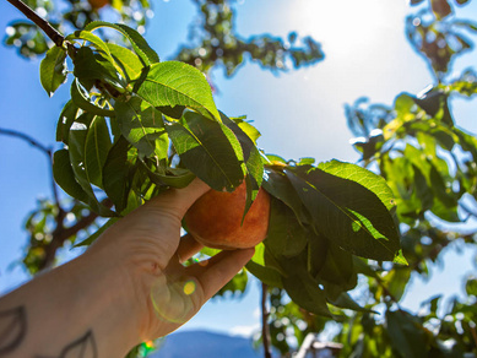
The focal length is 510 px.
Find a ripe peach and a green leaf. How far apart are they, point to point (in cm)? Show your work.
Ripe peach: at (228, 220), depth ≈ 41.1 cm
Green leaf: at (347, 212), depth ≈ 38.0 cm
Offset in the image plane ≈ 9.1 cm
Depth offset = 41.1 - 38.0 = 3.1 cm
Distance = √(offset in the image plane² + depth offset²) = √(9.1² + 3.1²) = 9.6 cm
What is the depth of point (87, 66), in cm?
35.4
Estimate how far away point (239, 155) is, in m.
0.345
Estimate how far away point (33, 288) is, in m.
0.317
